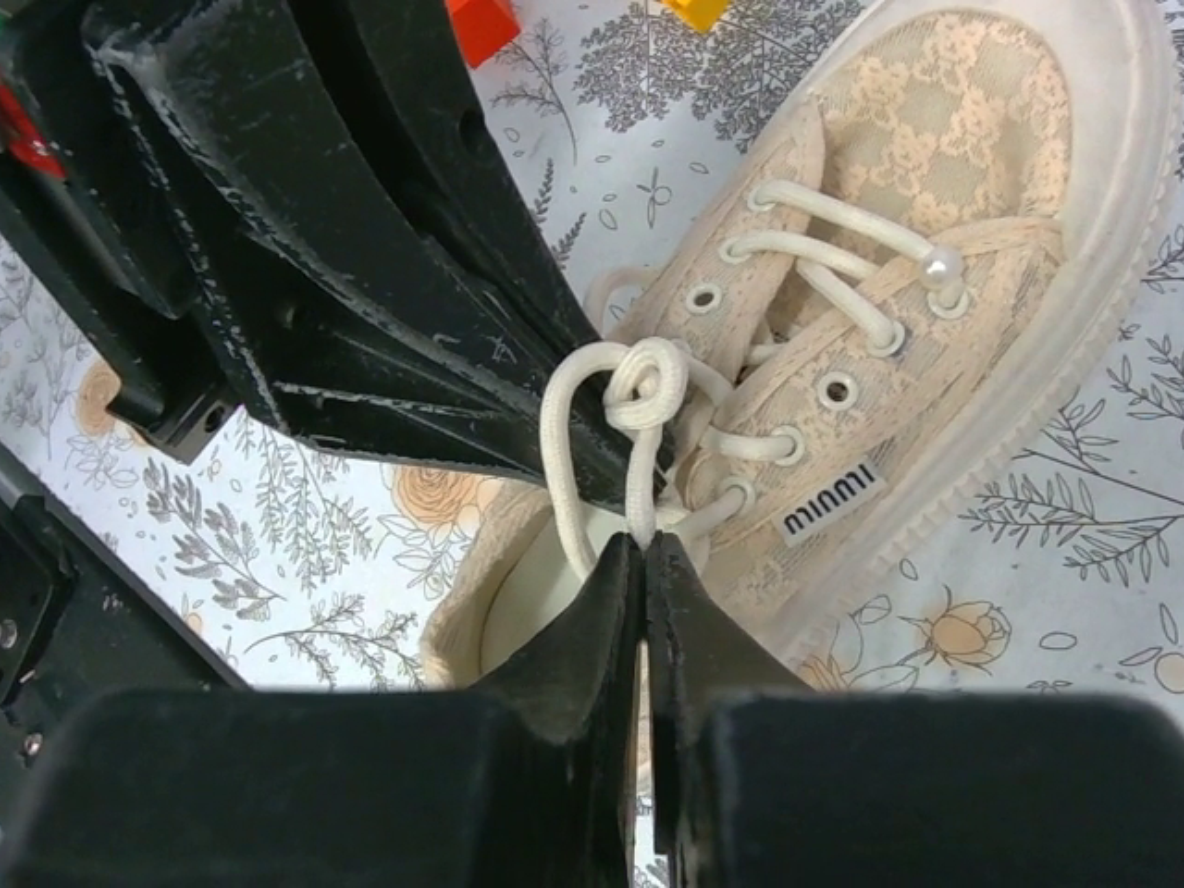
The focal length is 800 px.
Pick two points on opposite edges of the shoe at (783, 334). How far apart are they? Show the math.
Real size ≈ 9.2 cm
Edge pixels: (682, 249), (971, 491)
Size in the image = √((971 − 682)² + (491 − 249)²) = 377 px
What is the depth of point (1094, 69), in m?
0.168
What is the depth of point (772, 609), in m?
0.178
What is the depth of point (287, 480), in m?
0.324
